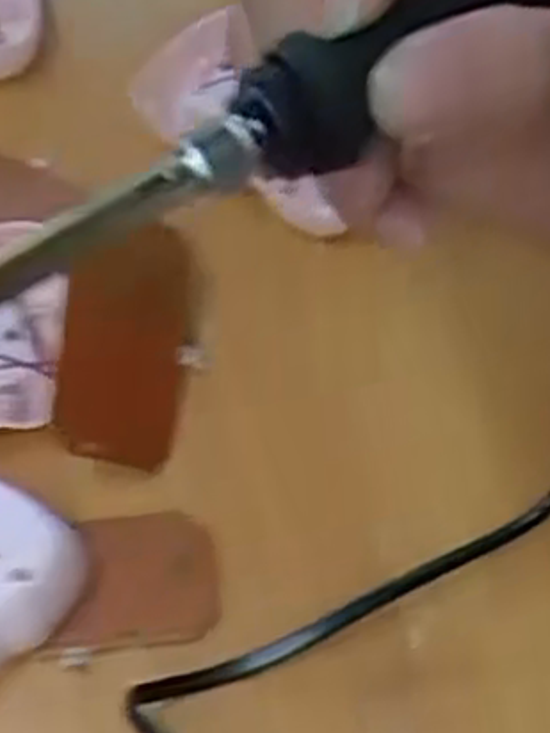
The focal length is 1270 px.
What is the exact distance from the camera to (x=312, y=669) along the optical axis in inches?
12.73

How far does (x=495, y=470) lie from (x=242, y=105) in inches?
10.29

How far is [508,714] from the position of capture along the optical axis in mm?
318

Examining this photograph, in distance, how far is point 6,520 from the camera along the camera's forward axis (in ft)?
1.082

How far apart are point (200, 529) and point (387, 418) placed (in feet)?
0.379

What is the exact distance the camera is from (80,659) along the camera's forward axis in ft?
1.062

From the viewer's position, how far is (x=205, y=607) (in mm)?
332

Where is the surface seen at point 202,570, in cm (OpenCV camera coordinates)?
(-2.0, 5.5, 33.8)

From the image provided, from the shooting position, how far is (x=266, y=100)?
22.3cm

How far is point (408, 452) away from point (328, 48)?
24.4cm

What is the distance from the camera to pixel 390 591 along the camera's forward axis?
0.324 meters

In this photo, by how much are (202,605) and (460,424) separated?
149mm

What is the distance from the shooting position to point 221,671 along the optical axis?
0.321 m

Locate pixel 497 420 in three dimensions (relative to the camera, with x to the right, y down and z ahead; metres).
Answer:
(0.079, 0.020, 0.449)

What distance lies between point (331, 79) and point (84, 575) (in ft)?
0.520

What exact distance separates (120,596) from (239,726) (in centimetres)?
4.8

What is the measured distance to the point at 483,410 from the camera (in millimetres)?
446

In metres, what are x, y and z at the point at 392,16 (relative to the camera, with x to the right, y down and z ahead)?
(0.020, -0.058, 0.221)
